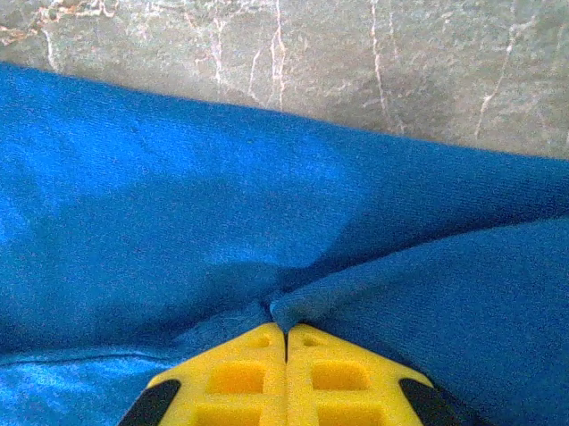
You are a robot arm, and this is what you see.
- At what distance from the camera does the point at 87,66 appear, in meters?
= 0.100
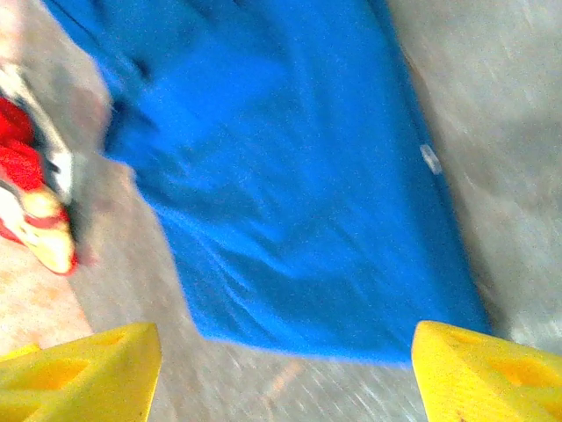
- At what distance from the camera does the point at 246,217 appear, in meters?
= 0.238
